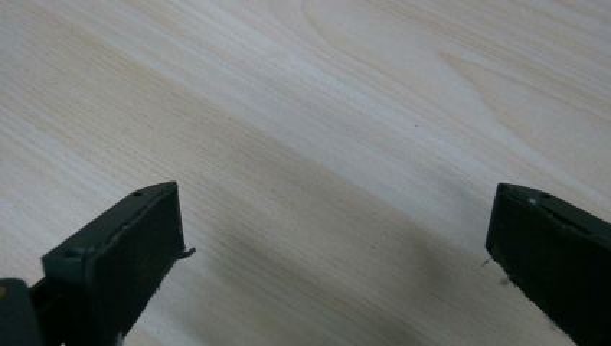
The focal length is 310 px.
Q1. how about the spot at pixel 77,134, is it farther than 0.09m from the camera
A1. Yes

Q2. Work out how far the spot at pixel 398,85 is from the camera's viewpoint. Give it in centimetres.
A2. 13.0

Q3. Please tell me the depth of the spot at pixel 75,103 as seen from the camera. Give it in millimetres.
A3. 128

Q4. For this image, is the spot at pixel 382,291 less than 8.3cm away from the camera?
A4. No

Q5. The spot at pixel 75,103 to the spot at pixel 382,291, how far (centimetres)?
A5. 14.1

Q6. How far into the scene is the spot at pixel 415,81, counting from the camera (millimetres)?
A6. 130

